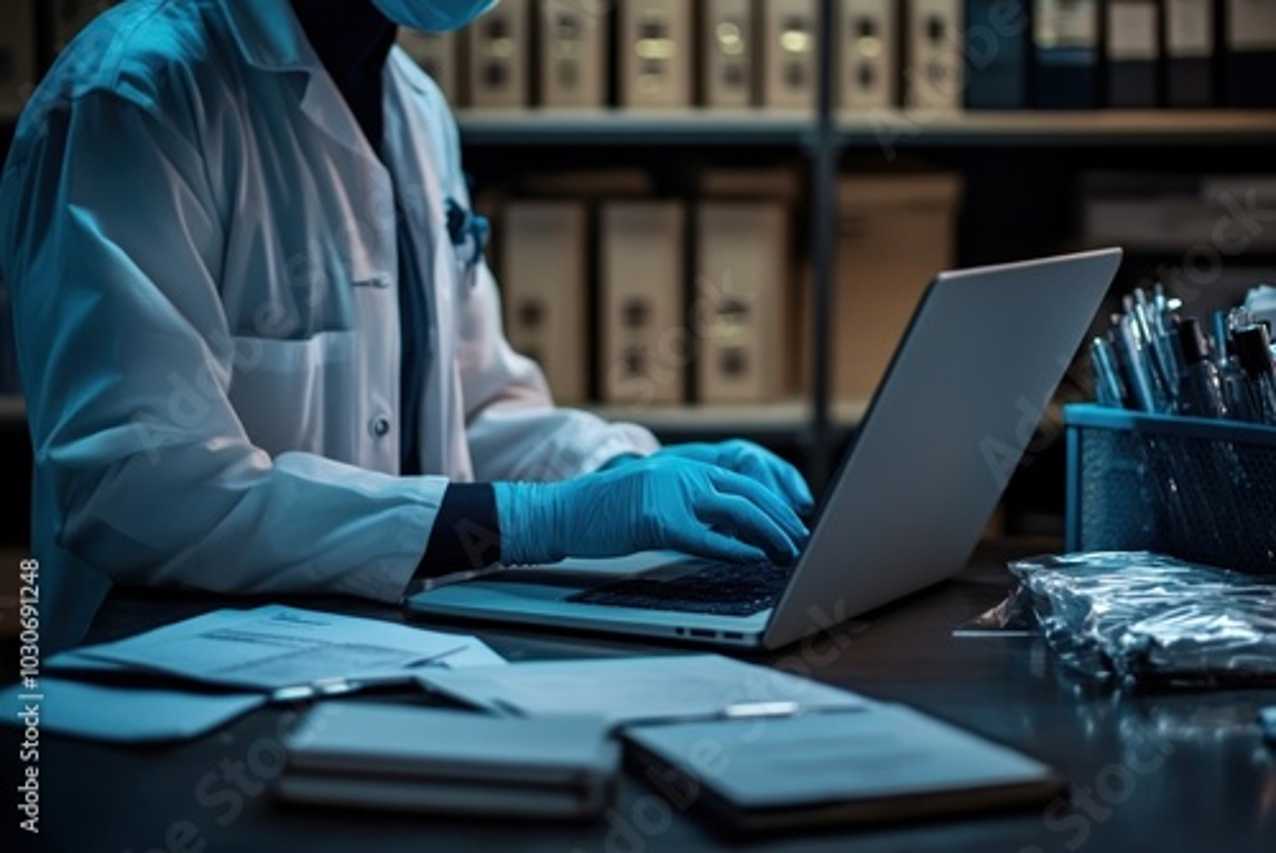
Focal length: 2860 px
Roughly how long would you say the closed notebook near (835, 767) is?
0.20 meters

